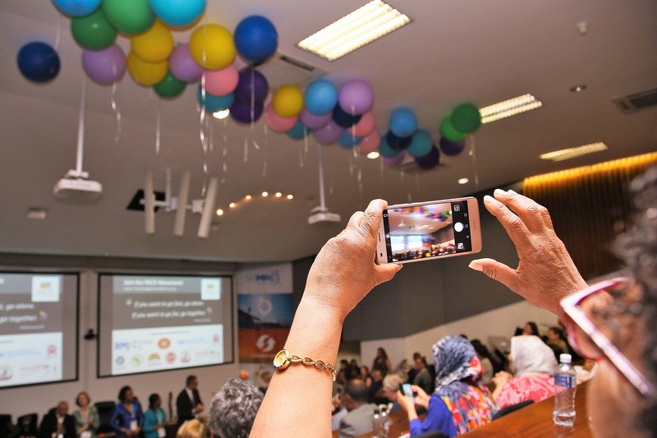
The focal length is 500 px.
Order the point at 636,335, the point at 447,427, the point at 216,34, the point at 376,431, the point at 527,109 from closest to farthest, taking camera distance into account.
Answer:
1. the point at 636,335
2. the point at 447,427
3. the point at 376,431
4. the point at 216,34
5. the point at 527,109

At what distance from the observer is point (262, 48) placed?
3240 mm

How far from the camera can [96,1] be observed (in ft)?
9.19

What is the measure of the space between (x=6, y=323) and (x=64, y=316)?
0.82 meters

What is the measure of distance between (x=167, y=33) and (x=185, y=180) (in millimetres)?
2622

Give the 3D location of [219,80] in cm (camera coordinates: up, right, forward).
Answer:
(98, -77, 354)

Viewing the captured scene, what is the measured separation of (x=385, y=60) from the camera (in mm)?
4156

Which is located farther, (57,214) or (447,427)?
(57,214)

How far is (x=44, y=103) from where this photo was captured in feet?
14.6

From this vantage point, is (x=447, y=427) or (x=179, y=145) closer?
(x=447, y=427)

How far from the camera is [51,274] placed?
7891 mm

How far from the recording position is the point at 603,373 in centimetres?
32

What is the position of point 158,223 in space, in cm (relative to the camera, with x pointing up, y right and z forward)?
(-7, -246, 730)

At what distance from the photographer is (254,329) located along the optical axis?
10.1 metres

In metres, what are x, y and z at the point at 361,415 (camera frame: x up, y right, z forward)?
(-1.41, 0.24, 3.62)

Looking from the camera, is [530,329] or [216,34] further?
[530,329]

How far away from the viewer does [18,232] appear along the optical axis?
644 cm

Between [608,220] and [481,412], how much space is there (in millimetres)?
6172

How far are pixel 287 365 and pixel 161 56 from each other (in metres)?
3.17

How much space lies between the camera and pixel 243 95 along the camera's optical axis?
3754 millimetres

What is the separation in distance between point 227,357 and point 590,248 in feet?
22.1

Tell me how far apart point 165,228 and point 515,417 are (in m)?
6.69

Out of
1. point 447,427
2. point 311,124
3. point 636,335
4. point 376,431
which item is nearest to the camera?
point 636,335
